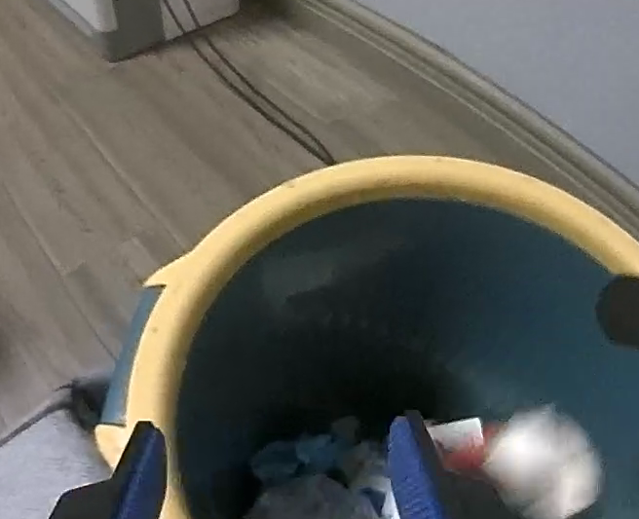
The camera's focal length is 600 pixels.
In this image, the depth of the surface at [528, 51] is roughly 60.8 cm.
The surface at [450, 147] appears at a camera distance of 71.3 cm.
The actual distance between the surface at [528, 145] and the surface at [604, 384] is close to 42.5 cm.
The surface at [528, 145] lies at roughly 66.6 cm from the camera.
From the camera's viewpoint, the closer of the surface at [282, 16] and the surface at [604, 384] is the surface at [604, 384].
The camera is separated from the surface at [279, 517] by 33.0 cm.
The estimated depth of the surface at [435, 370] from the camera is 41.2 cm.
The Euclidean distance from the surface at [282, 16] to the surface at [450, 147] measures 37.1 cm.
